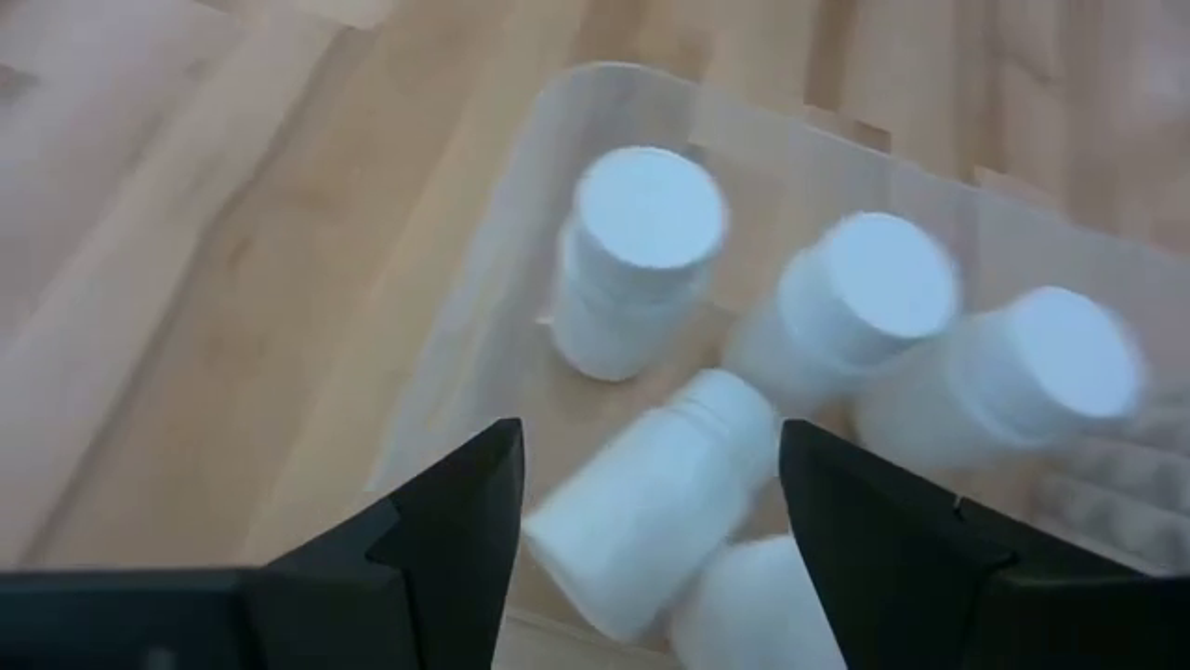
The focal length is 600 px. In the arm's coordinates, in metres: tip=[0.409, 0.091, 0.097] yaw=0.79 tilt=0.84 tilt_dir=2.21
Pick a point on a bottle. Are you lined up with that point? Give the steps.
Bottle: pixel (640, 512)
Where the gripper would land if lowered vertically: (611, 500)
Offset right in the image ≈ 0.007 m
Offset up in the image ≈ -0.003 m
Image right, in the arm's axes = (cos(yaw), sin(yaw)) = (cos(0.79), sin(0.79)) = (0.704, 0.710)
Image up, in the arm's axes = (-sin(yaw), cos(yaw)) = (-0.710, 0.704)
Move = offset right × image right + offset up × image up = 0.007 × (0.704, 0.710) + (-0.003) × (-0.710, 0.704) = (0.007, 0.003) m
Target = tip + move = (0.409, 0.091) + (0.007, 0.003) = (0.416, 0.094) m
Length of the move = √(0.007² + 0.003²) = 0.008 m
Lined up (within 0.02 m)? 0.008 < 0.02, so yes
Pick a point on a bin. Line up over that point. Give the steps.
Bin: pixel (482, 319)
Where the gripper would land if lowered vertically: (611, 500)
Offset right in the image ≈ -0.039 m
Offset up in the image ≈ 0.069 m
Image right, in the arm's axes = (cos(yaw), sin(yaw)) = (cos(0.79), sin(0.79)) = (0.704, 0.710)
Image up, in the arm's axes = (-sin(yaw), cos(yaw)) = (-0.710, 0.704)
Move = offset right × image right + offset up × image up = -0.039 × (0.704, 0.710) + 0.069 × (-0.710, 0.704) = (-0.076, 0.021) m
Target = tip + move = (0.409, 0.091) + (-0.076, 0.021) = (0.333, 0.112) m
Length of the move = √((-0.076)² + 0.021²) = 0.079 m
Already lined up (within 0.02 m)? 0.079 ≥ 0.02, so no
